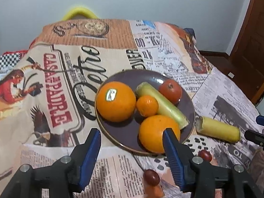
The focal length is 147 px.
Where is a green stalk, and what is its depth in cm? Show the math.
Location: (162, 105)
Edge pixels: (137, 86), (187, 125)
Apparent span = √((187 − 137)² + (125 − 86)²) = 63 px
Actual span ≈ 11.2 cm
Distance = focal length × actual span / apparent span = 147 × 11.2 / 63 = 26.1 cm
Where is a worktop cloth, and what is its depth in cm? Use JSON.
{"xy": [13, 112], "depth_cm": 20.6}
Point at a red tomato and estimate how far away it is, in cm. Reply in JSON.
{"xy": [170, 90], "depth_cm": 26.7}
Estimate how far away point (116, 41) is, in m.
0.489
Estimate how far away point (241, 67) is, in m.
1.642
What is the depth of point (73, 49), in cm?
40.1
